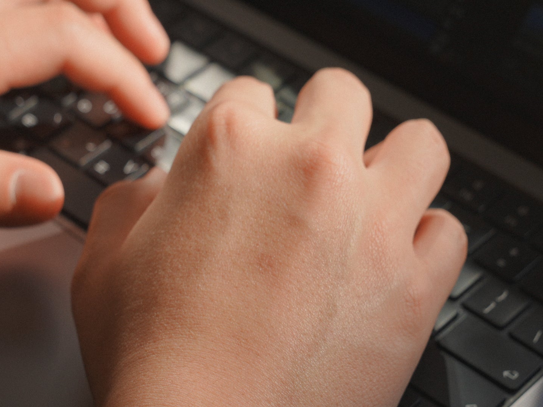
Operator: Depth reading at the black keyboard key at 491,352, in metres?
Robot: about 0.276 metres
Operator: How long is the black keyboard key at 491,352 physically, in metres?
Robot: about 0.028 metres
